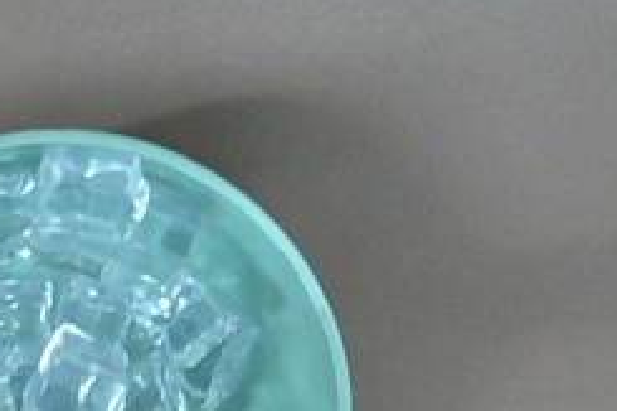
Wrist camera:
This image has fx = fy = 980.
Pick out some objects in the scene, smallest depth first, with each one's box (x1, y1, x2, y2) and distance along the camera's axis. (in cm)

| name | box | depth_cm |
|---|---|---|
| clear ice cube | [33, 146, 151, 255] | 23.8 |
| clear ice cube | [146, 272, 239, 368] | 25.0 |
| clear ice cube | [55, 277, 136, 350] | 25.0 |

